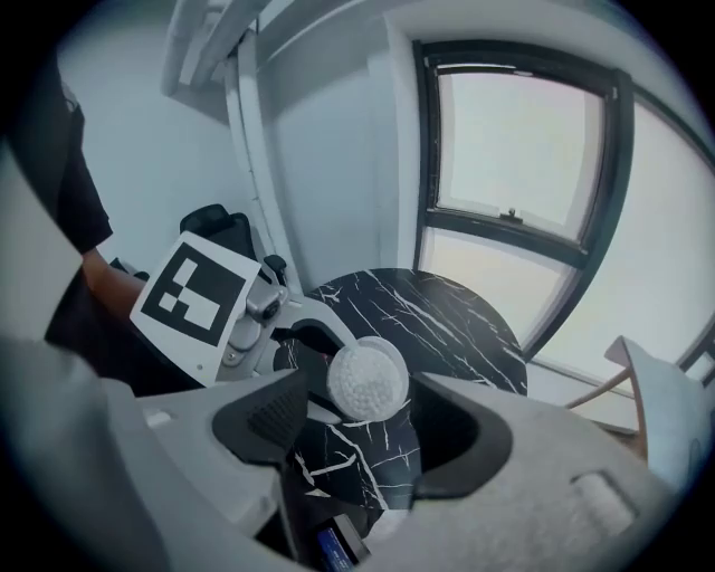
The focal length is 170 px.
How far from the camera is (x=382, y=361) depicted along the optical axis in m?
0.122

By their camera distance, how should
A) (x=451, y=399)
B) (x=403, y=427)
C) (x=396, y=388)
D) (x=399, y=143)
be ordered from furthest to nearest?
(x=399, y=143) > (x=403, y=427) > (x=396, y=388) > (x=451, y=399)

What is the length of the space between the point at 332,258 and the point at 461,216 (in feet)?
2.452

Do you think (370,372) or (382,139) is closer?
(370,372)

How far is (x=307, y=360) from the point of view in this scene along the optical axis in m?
0.440

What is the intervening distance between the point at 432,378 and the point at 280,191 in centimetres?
121.4

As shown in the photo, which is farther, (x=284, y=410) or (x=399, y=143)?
(x=399, y=143)

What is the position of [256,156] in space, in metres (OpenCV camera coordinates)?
(-0.493, -0.623, 0.616)

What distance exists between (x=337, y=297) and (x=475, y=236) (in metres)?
0.767

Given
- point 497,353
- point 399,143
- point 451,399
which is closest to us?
point 451,399

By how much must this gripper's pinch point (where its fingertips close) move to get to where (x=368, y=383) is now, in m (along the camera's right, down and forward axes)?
(0.013, 0.015, 0.003)

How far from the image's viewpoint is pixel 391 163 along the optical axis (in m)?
0.525

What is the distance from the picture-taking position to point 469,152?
585mm

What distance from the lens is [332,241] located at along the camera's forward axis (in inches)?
36.70

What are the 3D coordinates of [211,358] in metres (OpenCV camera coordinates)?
(-0.090, 0.043, 0.079)

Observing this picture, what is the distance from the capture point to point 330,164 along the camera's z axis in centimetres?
66.8

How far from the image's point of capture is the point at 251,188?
74.4cm

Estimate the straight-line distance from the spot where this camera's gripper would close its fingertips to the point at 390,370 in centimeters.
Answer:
3.4

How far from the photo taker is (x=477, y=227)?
2.315ft

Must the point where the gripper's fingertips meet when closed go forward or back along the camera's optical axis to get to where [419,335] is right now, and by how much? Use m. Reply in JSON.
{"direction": "forward", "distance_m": 0.367}

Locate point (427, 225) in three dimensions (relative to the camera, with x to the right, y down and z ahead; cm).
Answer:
(36.6, -33.6, 84.9)

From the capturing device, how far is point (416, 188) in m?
0.708

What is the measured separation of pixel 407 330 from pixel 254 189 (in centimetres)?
99.8

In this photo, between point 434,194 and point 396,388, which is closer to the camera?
point 396,388

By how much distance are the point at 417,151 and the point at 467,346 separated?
2.605 ft

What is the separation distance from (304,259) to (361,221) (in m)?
0.610

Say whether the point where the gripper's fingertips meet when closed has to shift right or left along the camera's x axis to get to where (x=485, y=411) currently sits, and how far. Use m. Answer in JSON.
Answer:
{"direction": "right", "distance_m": 0.051}
